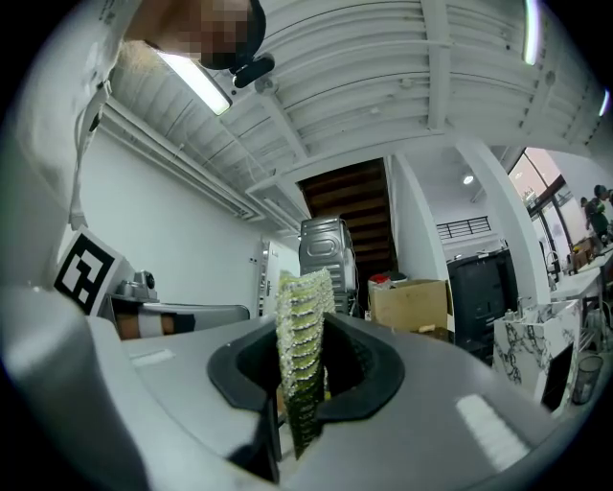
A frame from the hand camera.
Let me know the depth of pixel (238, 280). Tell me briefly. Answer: Around 8.0 ft.
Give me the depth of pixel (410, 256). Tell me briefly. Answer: Around 5.5 ft.
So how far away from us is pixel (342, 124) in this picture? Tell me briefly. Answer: Roughly 4.5 ft.
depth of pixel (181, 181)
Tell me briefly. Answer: 5.5 ft, roughly.
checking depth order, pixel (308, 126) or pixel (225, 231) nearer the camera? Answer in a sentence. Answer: It's pixel (308, 126).
